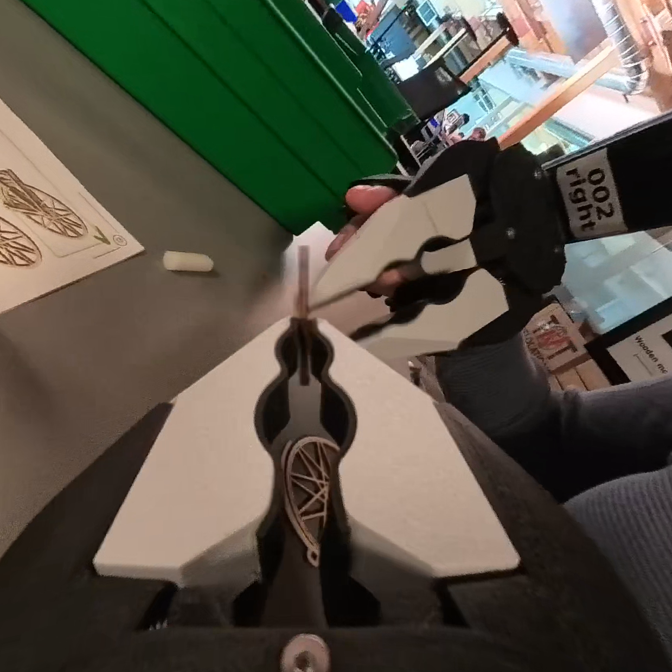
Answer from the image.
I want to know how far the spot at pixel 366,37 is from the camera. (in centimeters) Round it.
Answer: 380
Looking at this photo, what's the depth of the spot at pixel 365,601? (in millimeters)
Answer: 187
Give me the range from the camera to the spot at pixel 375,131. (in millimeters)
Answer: 315
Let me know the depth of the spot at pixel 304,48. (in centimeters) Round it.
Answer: 27
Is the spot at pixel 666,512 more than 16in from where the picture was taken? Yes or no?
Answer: no
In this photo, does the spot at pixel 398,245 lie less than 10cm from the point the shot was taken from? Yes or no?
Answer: no
